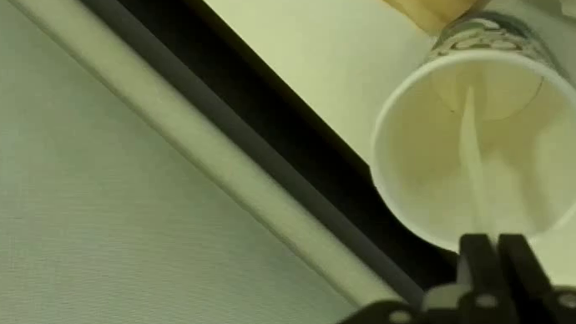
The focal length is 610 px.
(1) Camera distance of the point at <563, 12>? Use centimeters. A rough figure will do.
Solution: Around 28cm
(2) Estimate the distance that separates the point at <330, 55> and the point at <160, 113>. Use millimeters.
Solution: Around 120mm
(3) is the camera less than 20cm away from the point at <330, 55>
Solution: Nope
